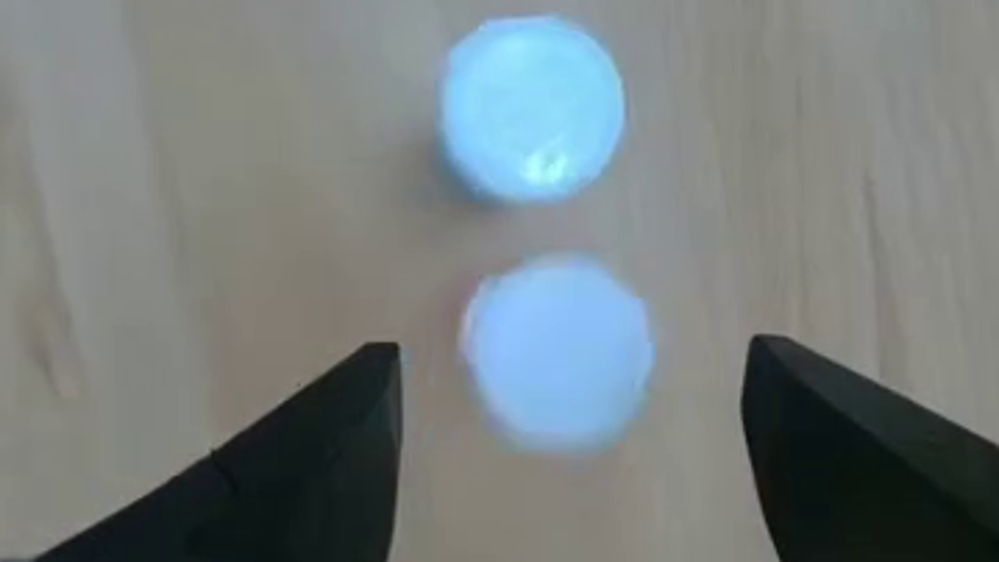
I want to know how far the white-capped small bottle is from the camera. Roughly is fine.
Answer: It's roughly 129 millimeters from the lens.
